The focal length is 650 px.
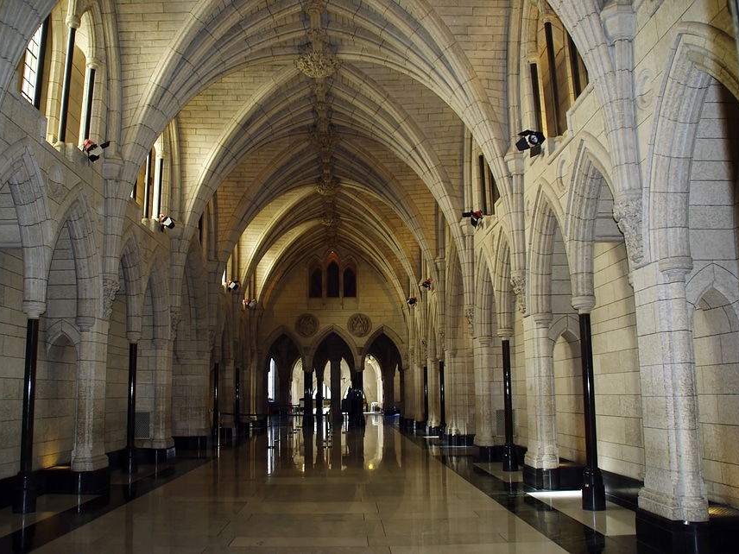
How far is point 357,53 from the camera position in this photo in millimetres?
15771

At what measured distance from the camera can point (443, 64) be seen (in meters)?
13.5

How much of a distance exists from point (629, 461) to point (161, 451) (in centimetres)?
1083

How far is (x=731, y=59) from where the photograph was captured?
5871mm

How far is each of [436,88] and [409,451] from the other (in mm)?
9663

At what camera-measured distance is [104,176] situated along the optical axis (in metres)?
12.1

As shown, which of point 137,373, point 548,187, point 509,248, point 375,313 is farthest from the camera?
point 375,313

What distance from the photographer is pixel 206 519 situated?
850 centimetres

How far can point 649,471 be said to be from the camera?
7247 millimetres

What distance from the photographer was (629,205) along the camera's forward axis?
7471 millimetres

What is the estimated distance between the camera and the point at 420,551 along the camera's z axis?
6.78m

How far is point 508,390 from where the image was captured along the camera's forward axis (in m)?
13.7

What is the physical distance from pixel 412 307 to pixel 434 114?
1631cm

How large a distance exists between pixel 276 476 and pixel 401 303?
74.2ft

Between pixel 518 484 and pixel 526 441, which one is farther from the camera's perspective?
pixel 526 441

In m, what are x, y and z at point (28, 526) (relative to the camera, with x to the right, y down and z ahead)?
(-4.28, 3.14, 8.13)

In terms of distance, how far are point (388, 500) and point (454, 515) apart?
157 centimetres

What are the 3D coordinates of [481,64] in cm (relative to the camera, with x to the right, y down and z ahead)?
(223, -425, 1312)

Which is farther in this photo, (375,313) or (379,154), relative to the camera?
(375,313)

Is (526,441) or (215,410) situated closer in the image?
(526,441)

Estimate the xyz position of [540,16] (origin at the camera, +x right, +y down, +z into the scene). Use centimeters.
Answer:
(298, -453, 1146)

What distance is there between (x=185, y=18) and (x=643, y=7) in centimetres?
847

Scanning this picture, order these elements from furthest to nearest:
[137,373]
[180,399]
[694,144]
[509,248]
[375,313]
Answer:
1. [375,313]
2. [180,399]
3. [137,373]
4. [509,248]
5. [694,144]
